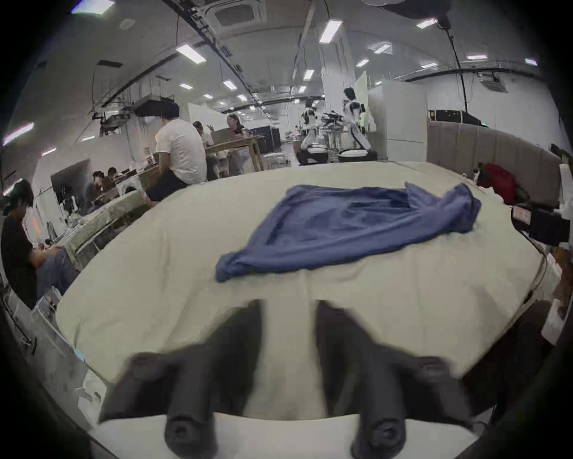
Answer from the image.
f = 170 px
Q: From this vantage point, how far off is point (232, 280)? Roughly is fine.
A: 26 cm
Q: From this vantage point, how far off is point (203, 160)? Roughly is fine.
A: 151 cm
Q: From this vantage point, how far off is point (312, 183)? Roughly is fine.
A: 68 cm
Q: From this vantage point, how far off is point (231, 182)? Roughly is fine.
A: 93 cm
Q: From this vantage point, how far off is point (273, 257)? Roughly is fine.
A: 28 cm
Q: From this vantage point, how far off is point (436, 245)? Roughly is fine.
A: 25 cm
